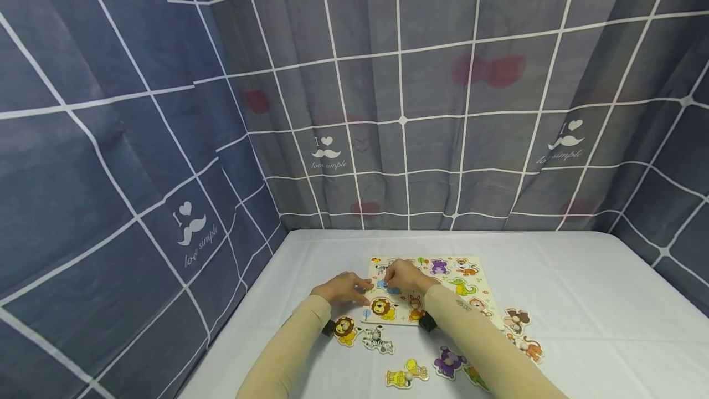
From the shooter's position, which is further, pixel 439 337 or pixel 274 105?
pixel 274 105

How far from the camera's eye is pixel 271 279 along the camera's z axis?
2.412ft

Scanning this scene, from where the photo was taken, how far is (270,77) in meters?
0.645

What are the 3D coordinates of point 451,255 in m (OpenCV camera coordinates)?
(0.267, 0.177, 0.730)

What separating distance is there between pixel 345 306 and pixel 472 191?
487 millimetres

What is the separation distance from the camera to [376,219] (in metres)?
0.865

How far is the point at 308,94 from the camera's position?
2.184ft

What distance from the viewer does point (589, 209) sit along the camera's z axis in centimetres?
70.7

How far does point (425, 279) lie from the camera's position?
53.9cm

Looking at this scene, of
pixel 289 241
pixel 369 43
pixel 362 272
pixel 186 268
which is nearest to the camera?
pixel 186 268

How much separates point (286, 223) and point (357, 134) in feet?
1.517

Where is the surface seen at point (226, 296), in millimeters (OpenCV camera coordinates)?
(-305, 252, 597)

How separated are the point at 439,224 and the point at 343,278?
400mm

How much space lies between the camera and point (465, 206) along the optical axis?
2.503ft

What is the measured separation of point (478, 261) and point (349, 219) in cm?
41.7

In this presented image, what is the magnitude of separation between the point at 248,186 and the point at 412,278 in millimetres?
523

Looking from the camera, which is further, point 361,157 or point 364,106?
point 361,157

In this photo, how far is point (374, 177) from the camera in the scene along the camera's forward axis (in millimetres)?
770

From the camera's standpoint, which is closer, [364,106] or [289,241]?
[364,106]

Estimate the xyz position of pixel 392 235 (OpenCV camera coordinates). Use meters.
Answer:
(0.118, 0.136, 0.858)

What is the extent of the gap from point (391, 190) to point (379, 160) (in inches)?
4.49

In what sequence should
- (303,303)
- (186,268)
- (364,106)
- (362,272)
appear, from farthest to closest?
1. (362,272)
2. (364,106)
3. (303,303)
4. (186,268)

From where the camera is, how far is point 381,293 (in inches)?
25.16
